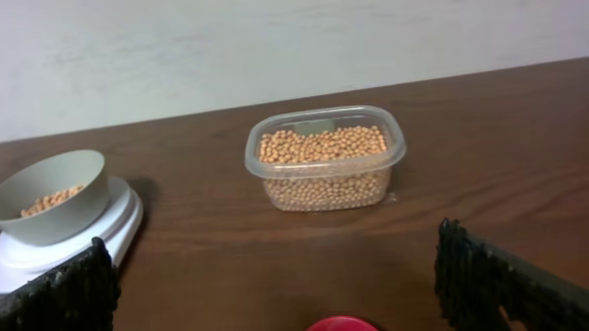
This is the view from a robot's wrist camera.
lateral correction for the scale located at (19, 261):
left
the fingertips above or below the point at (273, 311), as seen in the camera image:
above
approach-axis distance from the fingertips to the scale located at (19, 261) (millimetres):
169
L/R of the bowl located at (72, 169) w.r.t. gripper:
left
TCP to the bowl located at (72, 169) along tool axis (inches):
10.6
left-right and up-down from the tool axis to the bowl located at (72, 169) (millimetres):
231 left / 111 down
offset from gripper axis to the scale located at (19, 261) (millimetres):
243 left / 161 down
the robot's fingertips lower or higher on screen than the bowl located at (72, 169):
lower
